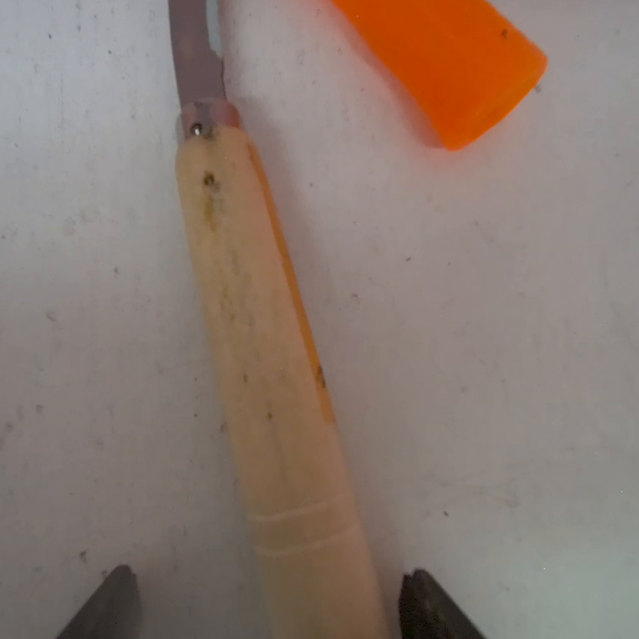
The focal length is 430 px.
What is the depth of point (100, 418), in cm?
10.4
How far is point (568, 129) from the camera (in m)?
0.11
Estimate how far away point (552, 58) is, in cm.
11.7
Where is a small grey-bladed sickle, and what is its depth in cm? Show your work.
Position in the image: (196, 35)
Edges: (171, 41), (219, 37)
Apparent span = √((219 − 171)² + (41 − 37)²) = 48 px
Physical span ≈ 1.3 cm
Distance = focal length × physical span / apparent span = 430 × 1.3 / 48 = 11.6 cm
